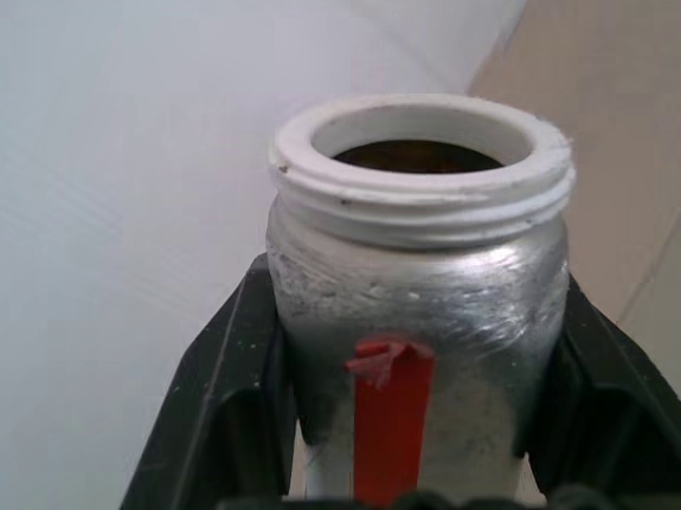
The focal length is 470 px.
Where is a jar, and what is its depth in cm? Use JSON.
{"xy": [417, 228], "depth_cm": 5.3}
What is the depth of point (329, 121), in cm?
6.8
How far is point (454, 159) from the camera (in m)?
0.072
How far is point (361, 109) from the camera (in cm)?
7.0
